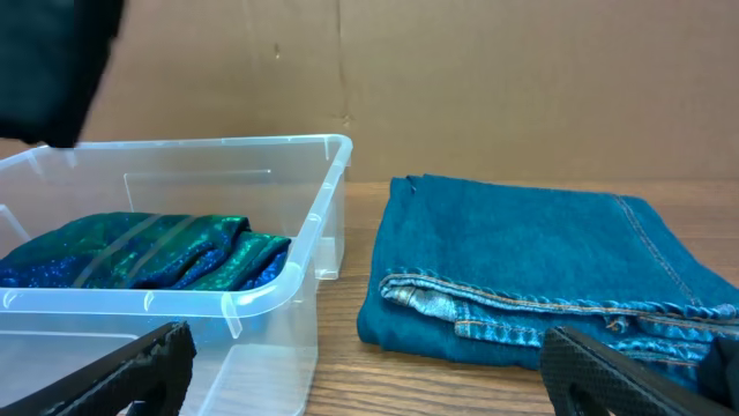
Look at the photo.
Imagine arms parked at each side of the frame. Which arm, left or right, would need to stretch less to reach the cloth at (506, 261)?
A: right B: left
A
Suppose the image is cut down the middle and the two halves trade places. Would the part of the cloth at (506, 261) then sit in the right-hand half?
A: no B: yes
A
